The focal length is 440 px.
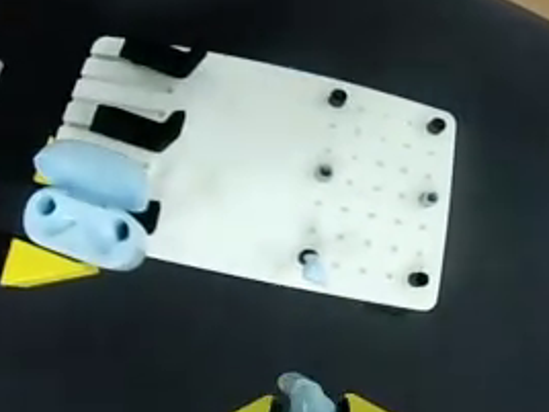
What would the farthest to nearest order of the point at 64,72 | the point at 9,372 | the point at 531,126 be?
the point at 531,126, the point at 64,72, the point at 9,372

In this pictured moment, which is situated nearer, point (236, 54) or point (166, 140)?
point (166, 140)

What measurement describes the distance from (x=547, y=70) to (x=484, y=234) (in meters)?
0.201

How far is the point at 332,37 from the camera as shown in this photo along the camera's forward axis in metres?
0.337

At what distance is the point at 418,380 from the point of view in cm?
28.1

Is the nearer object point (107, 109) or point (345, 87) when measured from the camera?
point (107, 109)

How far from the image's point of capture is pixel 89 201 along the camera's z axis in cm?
15.6

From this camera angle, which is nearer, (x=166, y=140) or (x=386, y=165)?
(x=166, y=140)

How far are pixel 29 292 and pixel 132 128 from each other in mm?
137

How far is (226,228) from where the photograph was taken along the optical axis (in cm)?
28.9

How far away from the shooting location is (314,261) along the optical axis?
27.5 centimetres

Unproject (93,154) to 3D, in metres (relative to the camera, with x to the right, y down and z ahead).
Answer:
(-0.069, -0.020, 0.155)

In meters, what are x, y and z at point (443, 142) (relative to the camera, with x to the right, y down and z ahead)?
(0.131, -0.052, 0.320)

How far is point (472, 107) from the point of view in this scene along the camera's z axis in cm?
33.6

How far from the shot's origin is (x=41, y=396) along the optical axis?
0.256 m

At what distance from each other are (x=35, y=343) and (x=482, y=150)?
0.375 metres

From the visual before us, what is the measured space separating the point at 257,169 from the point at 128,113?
0.098 m

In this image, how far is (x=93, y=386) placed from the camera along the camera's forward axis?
26.2 cm

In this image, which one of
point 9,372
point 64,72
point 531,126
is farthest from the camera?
point 531,126

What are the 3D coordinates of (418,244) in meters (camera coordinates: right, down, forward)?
(0.103, 0.027, 0.299)

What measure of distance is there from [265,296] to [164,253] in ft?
0.240

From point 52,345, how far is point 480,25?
1.490ft

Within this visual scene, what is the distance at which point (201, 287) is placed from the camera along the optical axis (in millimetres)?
284
